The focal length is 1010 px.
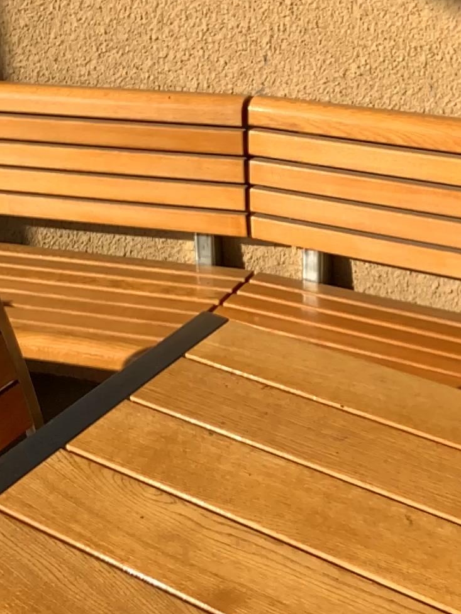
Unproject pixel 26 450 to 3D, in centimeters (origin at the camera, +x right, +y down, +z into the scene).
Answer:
(-24, 17, 121)

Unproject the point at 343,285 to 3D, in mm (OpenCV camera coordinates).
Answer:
(247, -47, 2210)

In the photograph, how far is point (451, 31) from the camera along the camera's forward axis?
1.84m

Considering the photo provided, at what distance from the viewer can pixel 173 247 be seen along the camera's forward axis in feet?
7.70

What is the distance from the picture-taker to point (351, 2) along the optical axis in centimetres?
190

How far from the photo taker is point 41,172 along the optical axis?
7.57ft

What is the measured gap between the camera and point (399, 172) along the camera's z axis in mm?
1930

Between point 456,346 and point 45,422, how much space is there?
0.90m

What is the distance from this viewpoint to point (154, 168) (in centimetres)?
220

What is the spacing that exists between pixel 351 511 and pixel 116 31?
1.43m

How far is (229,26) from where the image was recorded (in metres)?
2.05

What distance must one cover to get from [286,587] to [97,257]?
1458 millimetres

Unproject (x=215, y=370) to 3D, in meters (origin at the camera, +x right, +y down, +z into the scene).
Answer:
(-0.02, 0.08, 1.31)

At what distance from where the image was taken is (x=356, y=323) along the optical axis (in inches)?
78.4

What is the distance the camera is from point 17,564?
1.04 m
